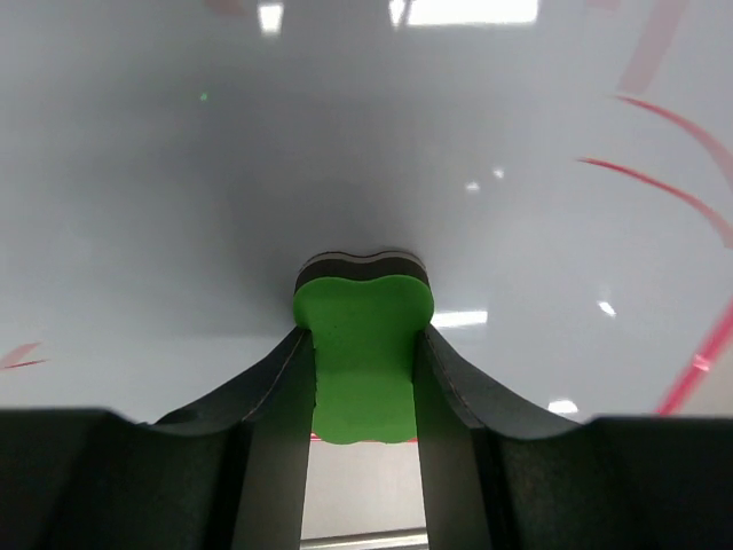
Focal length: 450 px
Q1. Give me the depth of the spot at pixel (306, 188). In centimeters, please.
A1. That's 12.7 cm.

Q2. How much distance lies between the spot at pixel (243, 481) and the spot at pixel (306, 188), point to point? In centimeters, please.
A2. That's roughly 8.4 cm.

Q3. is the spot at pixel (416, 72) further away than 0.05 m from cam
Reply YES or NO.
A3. YES.

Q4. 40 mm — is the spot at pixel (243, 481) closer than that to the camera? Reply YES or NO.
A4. NO.

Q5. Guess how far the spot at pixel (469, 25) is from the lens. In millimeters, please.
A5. It's 108 mm away.

